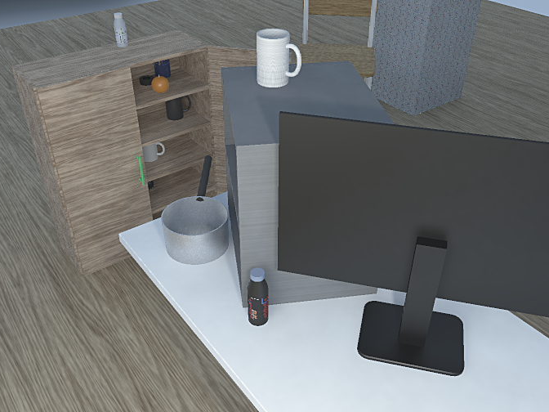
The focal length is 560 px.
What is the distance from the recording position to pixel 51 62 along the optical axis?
81.10 inches

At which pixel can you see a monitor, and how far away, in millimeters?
(446, 225), 1042 millimeters

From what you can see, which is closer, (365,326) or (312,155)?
(312,155)

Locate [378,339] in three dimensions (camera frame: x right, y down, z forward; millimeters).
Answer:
(224, 287, 1213)

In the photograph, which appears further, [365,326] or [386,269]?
[365,326]

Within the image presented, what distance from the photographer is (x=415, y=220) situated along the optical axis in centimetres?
105.3

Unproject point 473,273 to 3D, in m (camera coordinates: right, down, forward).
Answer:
(0.384, 0.130, 1.088)

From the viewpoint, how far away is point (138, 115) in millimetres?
2441

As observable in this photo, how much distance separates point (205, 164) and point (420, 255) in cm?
73.8

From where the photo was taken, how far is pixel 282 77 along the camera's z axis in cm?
127.1

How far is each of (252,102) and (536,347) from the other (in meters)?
0.804

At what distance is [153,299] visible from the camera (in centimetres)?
224.2

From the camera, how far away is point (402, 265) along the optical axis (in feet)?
3.675

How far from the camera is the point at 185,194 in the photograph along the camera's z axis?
2535 mm

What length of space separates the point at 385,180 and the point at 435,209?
107 mm

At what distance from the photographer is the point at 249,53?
2185 mm

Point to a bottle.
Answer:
[257, 297]

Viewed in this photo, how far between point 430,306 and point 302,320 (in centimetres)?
29.4

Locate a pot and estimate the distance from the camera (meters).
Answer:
(196, 222), 1.548 meters

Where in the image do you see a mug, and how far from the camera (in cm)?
[274, 57], 123.7 cm
